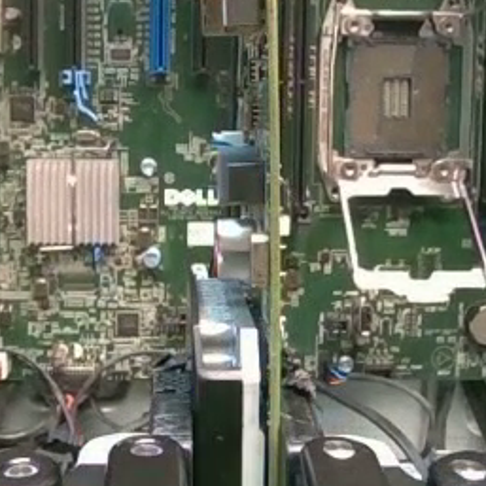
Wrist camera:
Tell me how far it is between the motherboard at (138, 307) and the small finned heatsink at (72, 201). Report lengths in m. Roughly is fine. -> 0.06 meters
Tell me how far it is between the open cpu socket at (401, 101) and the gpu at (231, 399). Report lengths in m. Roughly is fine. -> 0.27 meters
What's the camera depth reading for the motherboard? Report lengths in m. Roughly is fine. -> 0.37 meters
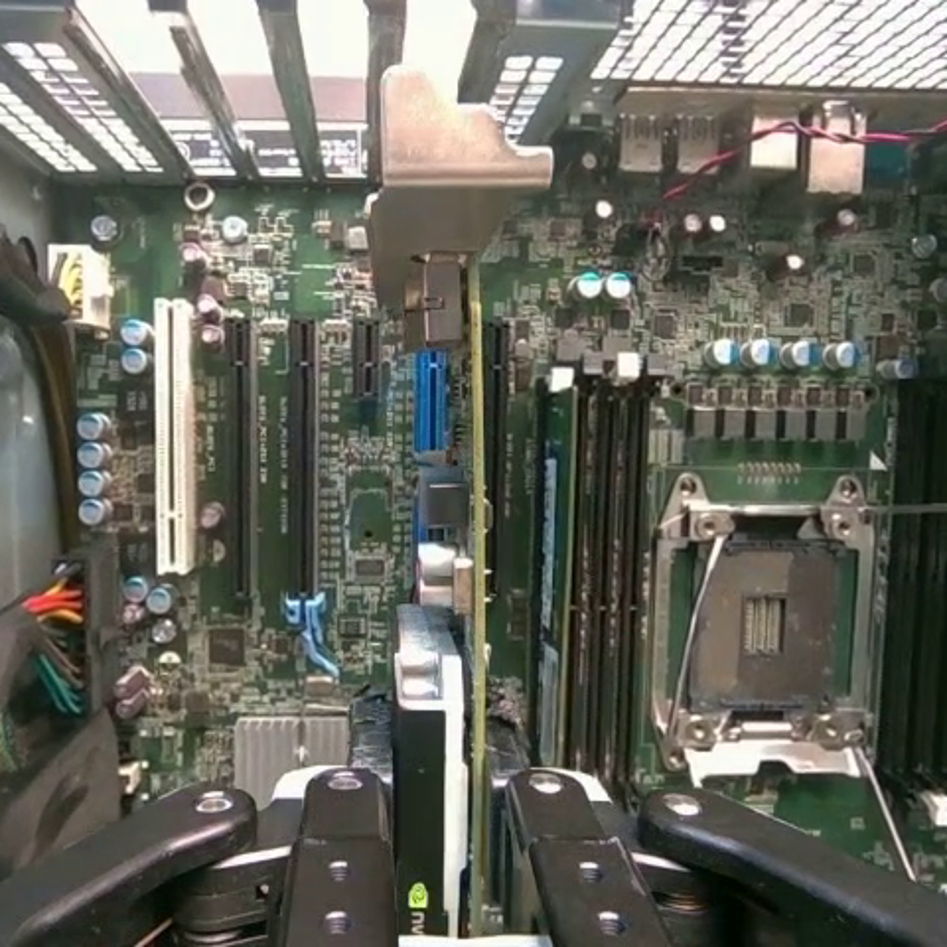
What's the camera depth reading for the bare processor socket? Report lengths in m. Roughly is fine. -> 0.26 meters
